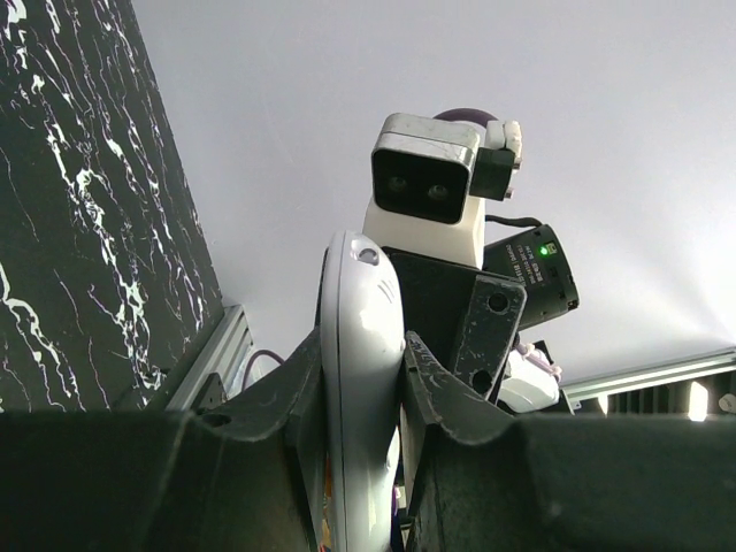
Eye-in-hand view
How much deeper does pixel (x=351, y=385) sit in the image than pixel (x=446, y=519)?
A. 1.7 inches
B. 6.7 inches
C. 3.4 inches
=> A. 1.7 inches
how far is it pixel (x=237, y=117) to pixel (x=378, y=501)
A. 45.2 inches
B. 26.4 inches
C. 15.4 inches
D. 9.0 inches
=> B. 26.4 inches
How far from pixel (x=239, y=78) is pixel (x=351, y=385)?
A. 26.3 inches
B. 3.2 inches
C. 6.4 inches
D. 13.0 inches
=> A. 26.3 inches
